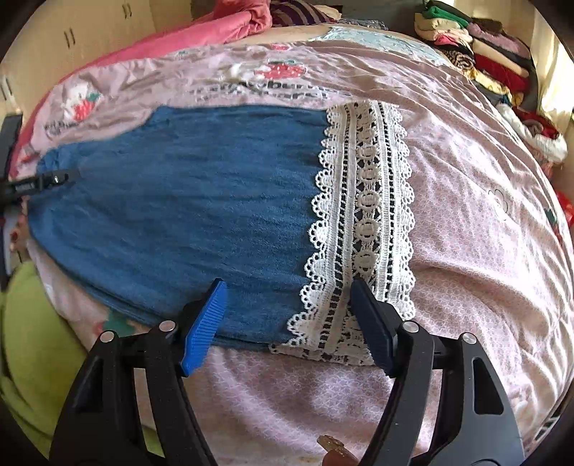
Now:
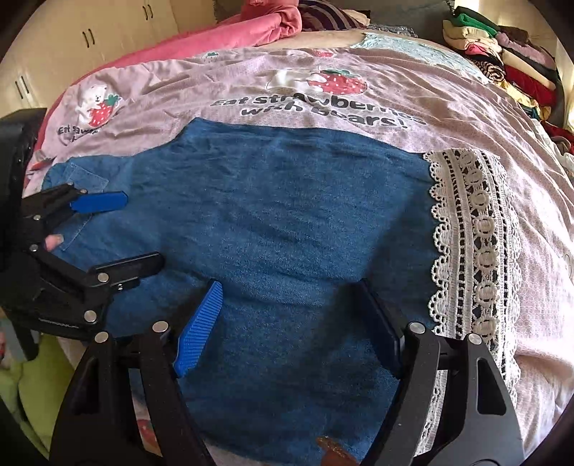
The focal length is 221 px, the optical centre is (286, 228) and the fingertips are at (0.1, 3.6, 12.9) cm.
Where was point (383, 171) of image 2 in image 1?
[283, 123]
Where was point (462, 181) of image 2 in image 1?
[355, 124]
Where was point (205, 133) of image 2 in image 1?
[167, 116]
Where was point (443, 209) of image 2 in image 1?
[333, 142]
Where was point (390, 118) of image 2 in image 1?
[314, 92]
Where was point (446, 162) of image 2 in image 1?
[345, 112]
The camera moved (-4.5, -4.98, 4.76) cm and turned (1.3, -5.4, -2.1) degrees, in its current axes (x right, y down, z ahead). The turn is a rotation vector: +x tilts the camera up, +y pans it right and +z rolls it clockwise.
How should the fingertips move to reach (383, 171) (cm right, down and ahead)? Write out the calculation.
Match in image 1: (283, 123)
Lens distortion: too large to triangulate
Depth ~ 13.1 cm
Right of the camera ~ 6.3 cm
Down from the camera ~ -3.7 cm
Offset = (right, down, depth) - fingertips = (6.3, -3.7, 13.1) - (0.1, 3.6, 12.9) = (6.2, -7.3, 0.2) cm
Between the fingers? no
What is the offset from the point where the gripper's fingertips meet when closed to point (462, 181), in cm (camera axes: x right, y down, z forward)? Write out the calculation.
Match in image 1: (355, 124)
Lens distortion: too large to triangulate
Depth ~ 11.1 cm
Right of the camera ~ 11.8 cm
Down from the camera ~ -3.1 cm
Offset = (right, down, depth) - fingertips = (11.8, -3.1, 11.1) - (0.1, 3.6, 12.9) = (11.7, -6.7, -1.8) cm
Between the fingers? no
